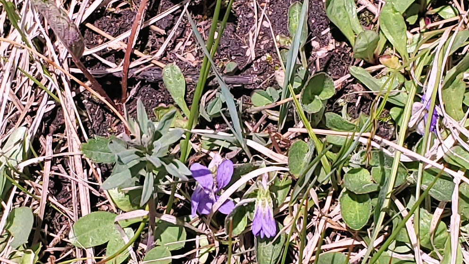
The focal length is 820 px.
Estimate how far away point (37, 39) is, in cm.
28.4
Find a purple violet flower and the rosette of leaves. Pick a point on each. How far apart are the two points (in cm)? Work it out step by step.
Purple violet flower: pixel (263, 213), depth ≈ 24.9 cm
Rosette of leaves: pixel (140, 155), depth ≈ 24.4 cm
Gap across the image ≈ 4.1 cm
Depth gap = 24.9 − 24.4 = 0.5 cm
Total distance = √(gap across the image² + depth gap²) = √(4.1² + 0.5²) = 4.1 cm
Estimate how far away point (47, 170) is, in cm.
27.3
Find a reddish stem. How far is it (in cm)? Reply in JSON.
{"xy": [134, 36], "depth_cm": 27.1}
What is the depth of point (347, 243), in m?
0.258
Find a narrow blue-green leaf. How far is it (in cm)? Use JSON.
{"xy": [223, 90], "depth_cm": 25.2}
